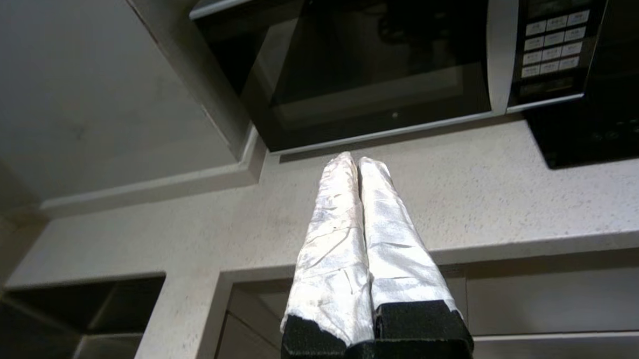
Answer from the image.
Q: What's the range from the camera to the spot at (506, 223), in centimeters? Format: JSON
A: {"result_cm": 42.4}
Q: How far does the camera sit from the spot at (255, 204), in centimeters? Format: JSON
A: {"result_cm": 59.8}
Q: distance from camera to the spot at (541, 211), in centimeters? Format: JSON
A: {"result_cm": 42.0}
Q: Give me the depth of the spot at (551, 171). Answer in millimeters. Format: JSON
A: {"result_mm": 452}
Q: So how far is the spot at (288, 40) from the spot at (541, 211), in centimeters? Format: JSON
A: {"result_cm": 38.7}
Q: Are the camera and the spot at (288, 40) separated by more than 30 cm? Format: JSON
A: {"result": true}
